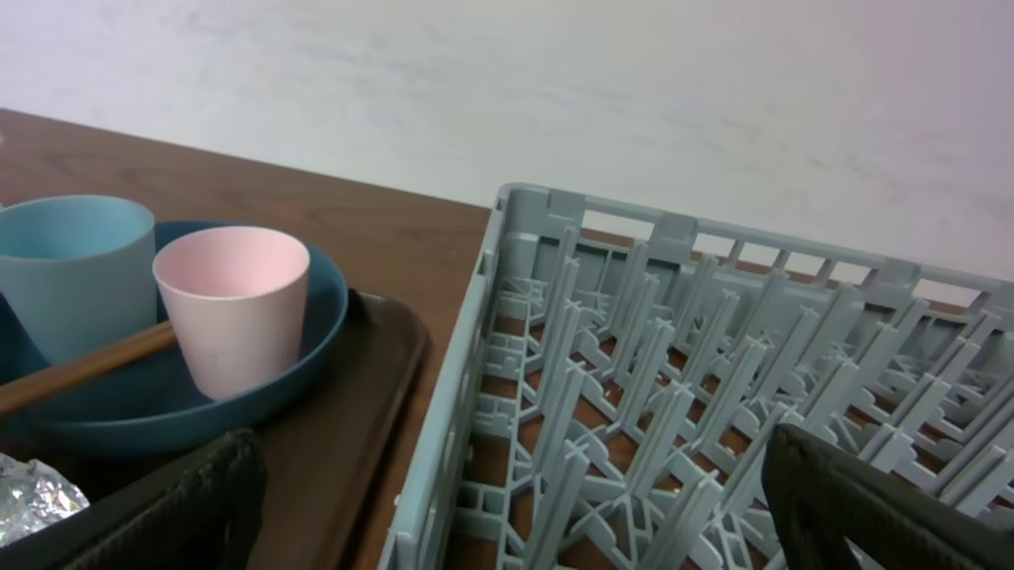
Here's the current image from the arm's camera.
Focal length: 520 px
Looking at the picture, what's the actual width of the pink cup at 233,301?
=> The estimated width of the pink cup at 233,301 is 6.9 cm.
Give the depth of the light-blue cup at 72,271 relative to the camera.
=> From the viewpoint of this photo, the light-blue cup at 72,271 is 24.9 cm away.
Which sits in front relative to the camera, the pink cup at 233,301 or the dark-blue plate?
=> Of the pink cup at 233,301 and the dark-blue plate, nearest the camera position is the pink cup.
